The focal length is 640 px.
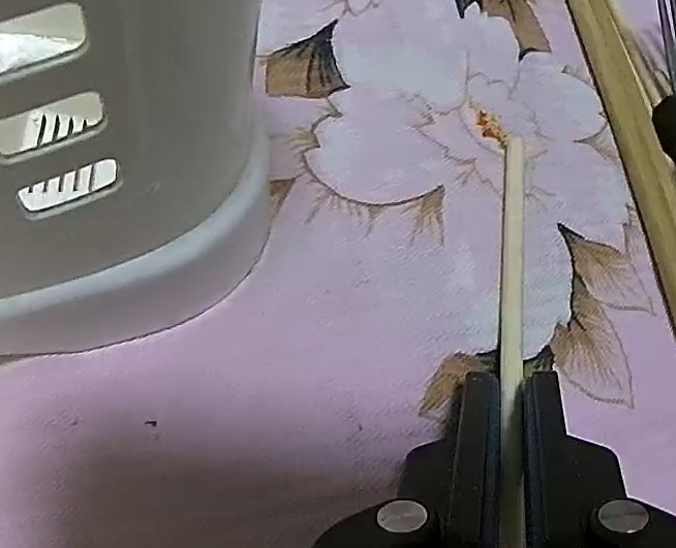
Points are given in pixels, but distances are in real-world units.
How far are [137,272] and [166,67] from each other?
0.045 metres

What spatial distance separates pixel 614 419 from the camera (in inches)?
5.18

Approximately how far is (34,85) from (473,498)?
7.8 cm

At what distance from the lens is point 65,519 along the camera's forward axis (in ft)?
0.362

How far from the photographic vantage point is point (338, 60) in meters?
0.160

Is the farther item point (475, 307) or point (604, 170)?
point (604, 170)

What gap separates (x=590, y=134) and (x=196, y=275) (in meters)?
0.116

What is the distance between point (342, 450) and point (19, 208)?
0.074m

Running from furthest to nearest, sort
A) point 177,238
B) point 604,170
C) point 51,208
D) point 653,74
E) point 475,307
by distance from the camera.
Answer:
point 653,74 > point 604,170 > point 475,307 > point 177,238 > point 51,208

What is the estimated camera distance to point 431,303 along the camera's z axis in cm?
13.5

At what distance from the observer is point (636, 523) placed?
0.234 ft

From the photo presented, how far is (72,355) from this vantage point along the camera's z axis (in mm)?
123

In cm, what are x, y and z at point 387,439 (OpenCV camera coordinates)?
(0.9, 3.3, 12.4)

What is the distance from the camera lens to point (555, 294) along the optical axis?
141 mm

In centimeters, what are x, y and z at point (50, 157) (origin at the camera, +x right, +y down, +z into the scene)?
(-3.9, -1.4, 7.8)

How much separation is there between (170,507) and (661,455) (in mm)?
108

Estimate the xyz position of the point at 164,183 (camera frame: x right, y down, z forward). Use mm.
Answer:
(-28, -14, 97)

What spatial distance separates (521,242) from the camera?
0.144m

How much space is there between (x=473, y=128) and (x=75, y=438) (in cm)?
11.9

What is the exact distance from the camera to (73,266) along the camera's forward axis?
103 mm

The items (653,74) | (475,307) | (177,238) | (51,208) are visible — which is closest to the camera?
(51,208)

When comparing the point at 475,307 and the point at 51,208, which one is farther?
the point at 475,307

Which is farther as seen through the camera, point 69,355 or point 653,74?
point 653,74
